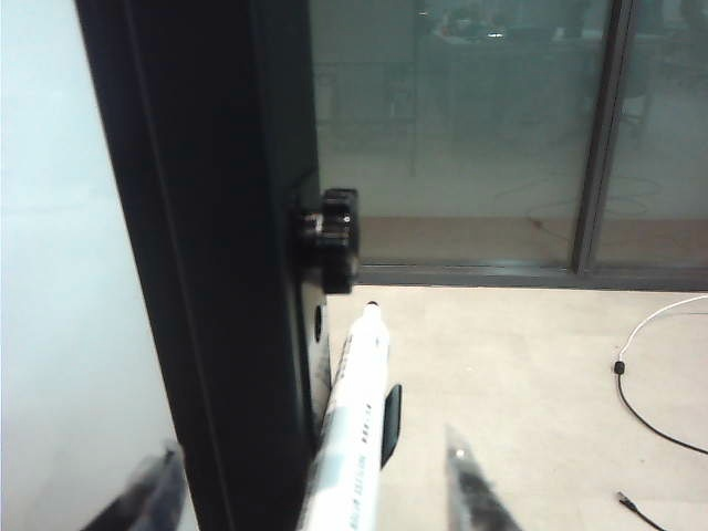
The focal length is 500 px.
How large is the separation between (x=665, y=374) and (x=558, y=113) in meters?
0.838

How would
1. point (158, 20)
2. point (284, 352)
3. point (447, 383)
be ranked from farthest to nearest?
1. point (447, 383)
2. point (284, 352)
3. point (158, 20)

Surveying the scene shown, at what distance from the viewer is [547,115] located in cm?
160.5

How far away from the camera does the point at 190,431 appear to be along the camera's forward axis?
121 mm

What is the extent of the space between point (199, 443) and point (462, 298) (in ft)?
5.742

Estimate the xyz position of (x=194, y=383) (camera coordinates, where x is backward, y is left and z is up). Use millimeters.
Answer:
(-110, 36, -26)

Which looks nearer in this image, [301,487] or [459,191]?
[301,487]

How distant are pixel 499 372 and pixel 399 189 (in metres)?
0.705

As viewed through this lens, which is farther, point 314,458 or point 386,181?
point 386,181

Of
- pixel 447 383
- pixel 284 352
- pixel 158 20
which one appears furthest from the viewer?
pixel 447 383

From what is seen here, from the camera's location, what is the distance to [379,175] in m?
1.745

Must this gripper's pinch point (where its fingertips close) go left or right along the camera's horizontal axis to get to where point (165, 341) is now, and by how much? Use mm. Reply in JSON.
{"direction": "left", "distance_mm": 34}

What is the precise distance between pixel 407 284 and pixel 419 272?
2.85 inches

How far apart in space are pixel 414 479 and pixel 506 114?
3.715 feet

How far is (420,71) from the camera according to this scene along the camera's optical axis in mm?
1579

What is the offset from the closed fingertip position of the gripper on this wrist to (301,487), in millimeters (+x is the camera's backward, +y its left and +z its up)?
(-19, 4, -13)

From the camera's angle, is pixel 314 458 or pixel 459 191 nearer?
pixel 314 458

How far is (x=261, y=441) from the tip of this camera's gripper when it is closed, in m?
0.018

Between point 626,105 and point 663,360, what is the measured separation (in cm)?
77.1

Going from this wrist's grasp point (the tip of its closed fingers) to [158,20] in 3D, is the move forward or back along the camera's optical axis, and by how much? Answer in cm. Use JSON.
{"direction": "back", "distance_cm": 2.4}

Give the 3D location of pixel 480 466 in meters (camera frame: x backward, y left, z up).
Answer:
(-1.137, -0.270, -0.455)

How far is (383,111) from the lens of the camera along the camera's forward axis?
1.645 m

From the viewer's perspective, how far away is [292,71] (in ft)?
0.289

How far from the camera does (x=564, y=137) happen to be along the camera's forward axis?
5.348 ft

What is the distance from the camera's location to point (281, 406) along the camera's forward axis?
104 mm

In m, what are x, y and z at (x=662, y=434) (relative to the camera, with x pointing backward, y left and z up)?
(-1.205, -0.720, -0.406)

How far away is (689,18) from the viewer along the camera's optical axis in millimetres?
1420
